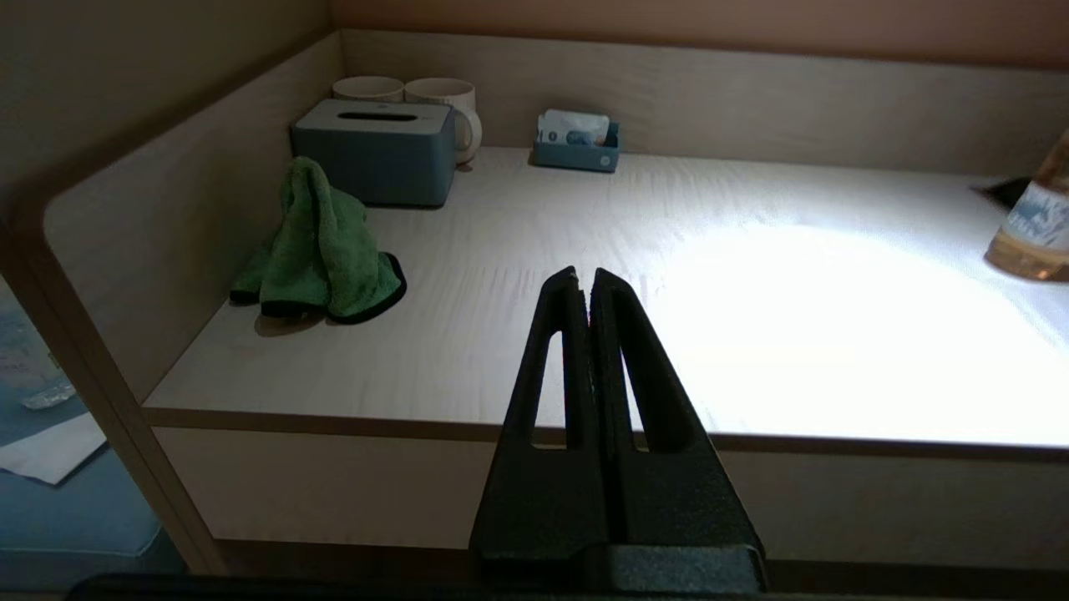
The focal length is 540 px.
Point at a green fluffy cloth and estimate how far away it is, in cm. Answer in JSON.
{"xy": [317, 270], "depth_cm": 45.8}
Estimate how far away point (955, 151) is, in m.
0.785
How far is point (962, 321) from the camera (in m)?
0.506
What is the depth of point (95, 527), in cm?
55.0
